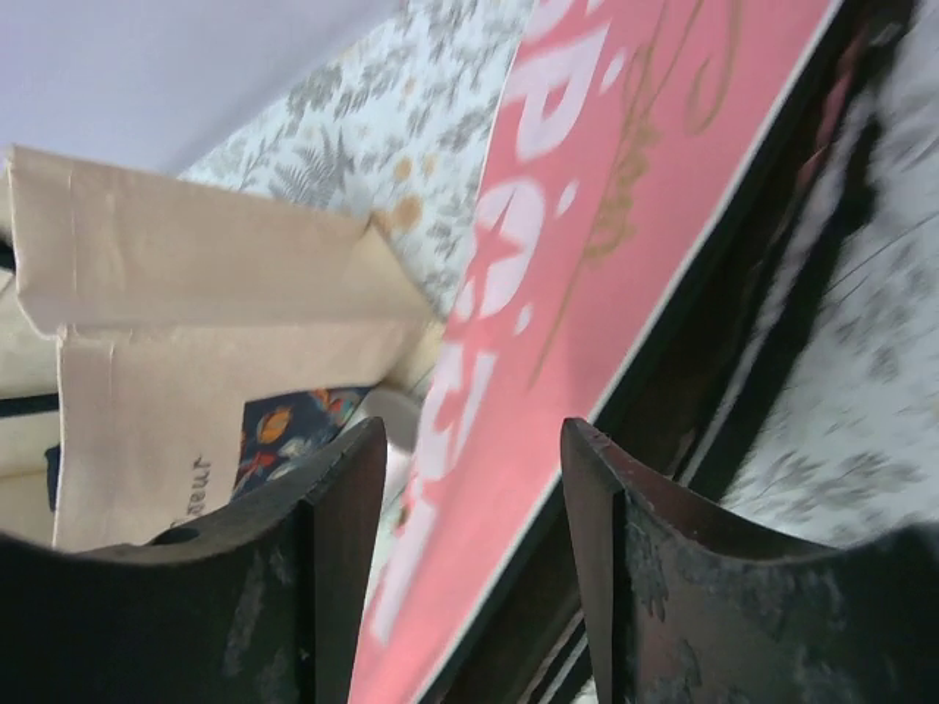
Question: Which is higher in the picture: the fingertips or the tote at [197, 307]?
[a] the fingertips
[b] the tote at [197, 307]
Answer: [b]

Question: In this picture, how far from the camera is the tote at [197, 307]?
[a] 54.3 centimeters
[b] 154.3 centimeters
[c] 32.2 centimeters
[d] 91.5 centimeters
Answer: [c]

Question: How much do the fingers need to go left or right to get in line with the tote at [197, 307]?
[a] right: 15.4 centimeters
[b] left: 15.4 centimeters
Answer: [b]

